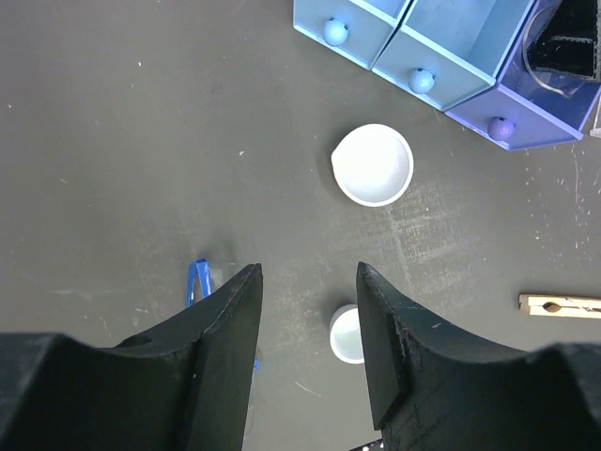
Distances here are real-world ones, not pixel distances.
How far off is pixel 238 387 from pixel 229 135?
0.24 m

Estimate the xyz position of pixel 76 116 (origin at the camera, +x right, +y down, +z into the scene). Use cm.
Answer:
(-18.3, -8.7, 29.1)

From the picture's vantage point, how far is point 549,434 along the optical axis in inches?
1.35

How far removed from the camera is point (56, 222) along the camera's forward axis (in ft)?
0.97

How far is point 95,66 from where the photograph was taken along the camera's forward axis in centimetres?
29.0

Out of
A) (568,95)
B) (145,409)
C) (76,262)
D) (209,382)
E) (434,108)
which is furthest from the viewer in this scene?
(434,108)

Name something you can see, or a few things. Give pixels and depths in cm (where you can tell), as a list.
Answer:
- larger dish (372, 165): 30.3 cm
- small clear dish (346, 334)
- blue drawer box (440, 56): 24.2 cm

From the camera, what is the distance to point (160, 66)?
11.60 inches

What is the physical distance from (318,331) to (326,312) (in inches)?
0.71

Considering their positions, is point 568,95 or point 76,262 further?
point 76,262

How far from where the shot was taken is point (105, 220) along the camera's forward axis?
0.980 feet

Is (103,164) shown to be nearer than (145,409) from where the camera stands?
No

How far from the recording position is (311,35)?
0.992 ft

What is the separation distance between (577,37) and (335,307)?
26.0 centimetres

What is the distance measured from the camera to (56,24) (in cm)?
28.5

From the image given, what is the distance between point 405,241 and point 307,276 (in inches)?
3.63

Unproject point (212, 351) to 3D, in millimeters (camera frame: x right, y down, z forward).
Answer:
(-20, 27, 78)

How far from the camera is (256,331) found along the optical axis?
136mm
